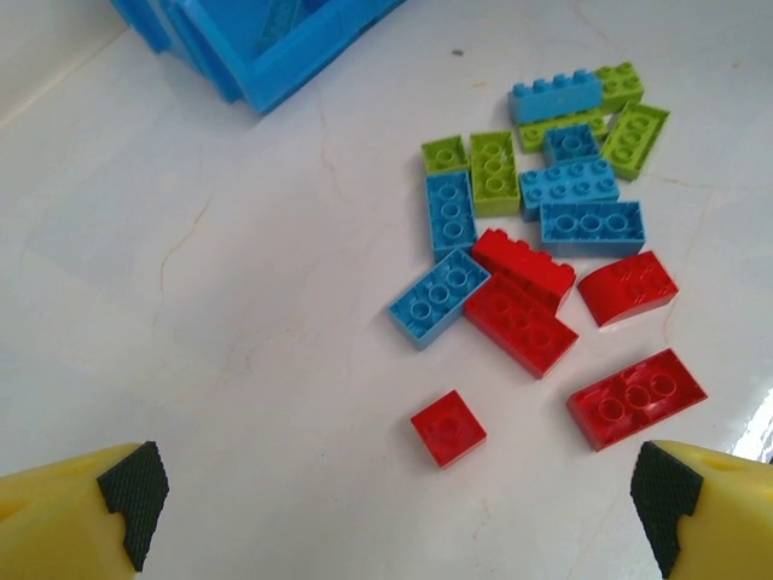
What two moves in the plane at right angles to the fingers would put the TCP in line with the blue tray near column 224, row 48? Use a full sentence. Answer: The alignment correction needed for the blue tray near column 224, row 48 in the gripper's own frame is 13.1 cm left and 8.2 cm up.
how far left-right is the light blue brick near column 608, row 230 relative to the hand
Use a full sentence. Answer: Compared with the fingertips, the light blue brick near column 608, row 230 sits off to the side by 14.0 cm right.
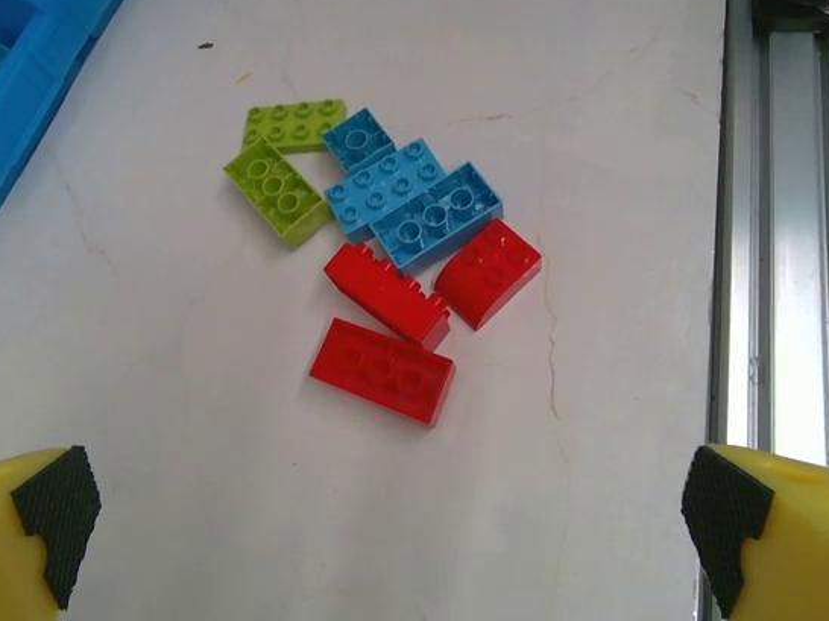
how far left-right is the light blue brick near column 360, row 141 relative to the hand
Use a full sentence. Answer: Compared with the fingertips, the light blue brick near column 360, row 141 sits off to the side by 1.2 cm left.
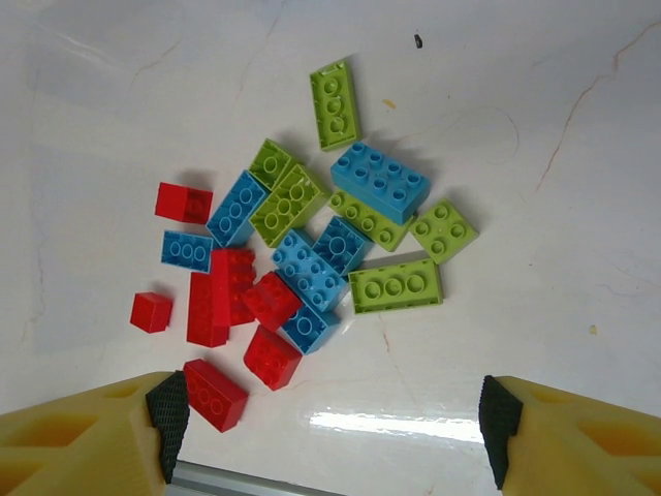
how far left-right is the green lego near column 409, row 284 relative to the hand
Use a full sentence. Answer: Compared with the fingertips, the green lego near column 409, row 284 sits off to the side by 5.3 cm right.
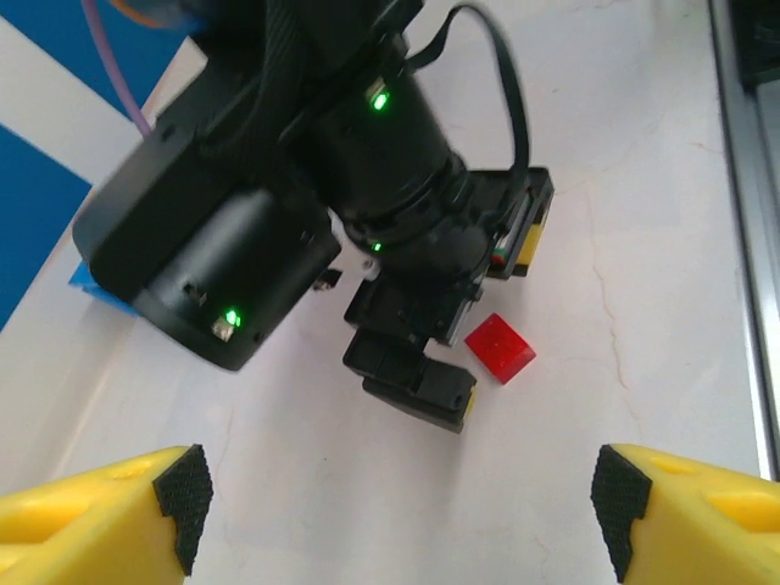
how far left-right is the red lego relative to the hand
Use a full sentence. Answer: Compared with the fingertips, the red lego sits off to the side by 6.9 cm right.
